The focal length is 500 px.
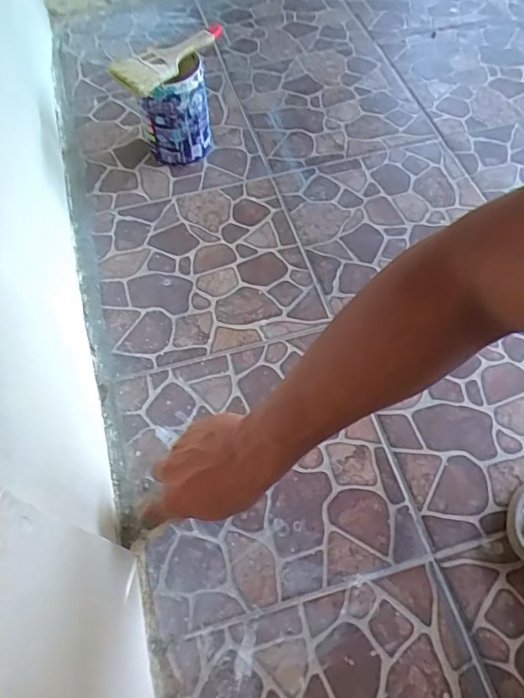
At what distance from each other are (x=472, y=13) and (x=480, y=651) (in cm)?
111.8

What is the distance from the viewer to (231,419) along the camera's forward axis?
0.465 metres

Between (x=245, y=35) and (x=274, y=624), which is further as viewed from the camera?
(x=245, y=35)

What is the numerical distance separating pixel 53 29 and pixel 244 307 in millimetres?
784

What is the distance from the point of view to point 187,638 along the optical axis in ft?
1.595

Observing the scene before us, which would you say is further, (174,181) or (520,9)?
(520,9)

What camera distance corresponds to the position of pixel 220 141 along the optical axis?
33.16 inches

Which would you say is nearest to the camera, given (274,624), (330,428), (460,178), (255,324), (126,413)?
(330,428)

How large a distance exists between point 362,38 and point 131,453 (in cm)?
89.9

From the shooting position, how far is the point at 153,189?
0.787 meters

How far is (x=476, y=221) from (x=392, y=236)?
438mm

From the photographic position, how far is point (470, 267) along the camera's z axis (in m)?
0.285

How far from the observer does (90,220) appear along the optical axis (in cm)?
75.4

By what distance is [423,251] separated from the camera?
0.322m

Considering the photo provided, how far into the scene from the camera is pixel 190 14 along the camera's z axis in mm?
1029

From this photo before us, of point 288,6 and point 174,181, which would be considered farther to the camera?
point 288,6

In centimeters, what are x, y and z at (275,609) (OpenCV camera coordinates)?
(1.4, 25.9, 49.7)

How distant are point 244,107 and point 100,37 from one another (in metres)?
0.368

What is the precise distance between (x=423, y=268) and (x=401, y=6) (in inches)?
38.98

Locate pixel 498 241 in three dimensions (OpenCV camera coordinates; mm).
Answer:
(131, -59, 277)

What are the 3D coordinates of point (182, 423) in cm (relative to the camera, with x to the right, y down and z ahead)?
(-9.4, 8.9, 59.3)

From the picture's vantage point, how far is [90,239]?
73.2 centimetres

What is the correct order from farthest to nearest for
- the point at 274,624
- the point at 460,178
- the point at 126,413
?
the point at 460,178 > the point at 126,413 > the point at 274,624
